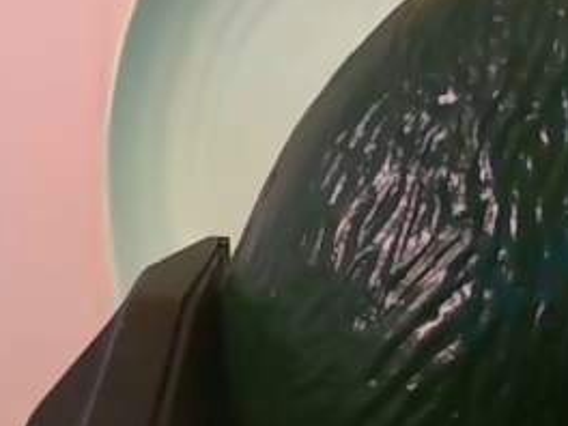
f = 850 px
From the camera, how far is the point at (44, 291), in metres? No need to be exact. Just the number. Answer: 0.34
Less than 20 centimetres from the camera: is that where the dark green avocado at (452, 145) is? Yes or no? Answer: yes
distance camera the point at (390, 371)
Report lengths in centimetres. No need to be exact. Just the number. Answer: 9
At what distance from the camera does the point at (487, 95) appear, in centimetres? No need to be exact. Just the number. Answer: 9
